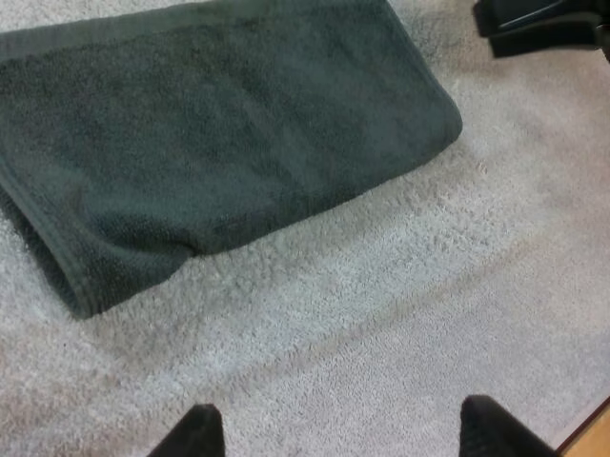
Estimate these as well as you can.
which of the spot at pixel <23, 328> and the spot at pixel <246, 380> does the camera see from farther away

The spot at pixel <246, 380> is farther.

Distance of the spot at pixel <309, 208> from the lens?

Its depth is about 32.9 cm.

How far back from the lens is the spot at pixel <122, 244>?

I'd estimate 26.9 cm.

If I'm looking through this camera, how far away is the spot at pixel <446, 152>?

I'd say 40.3 cm.

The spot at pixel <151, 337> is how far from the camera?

Its depth is about 26.8 cm.

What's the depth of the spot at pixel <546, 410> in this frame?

Looks like 38.0 cm.

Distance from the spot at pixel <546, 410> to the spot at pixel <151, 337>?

About 26.0 cm apart.

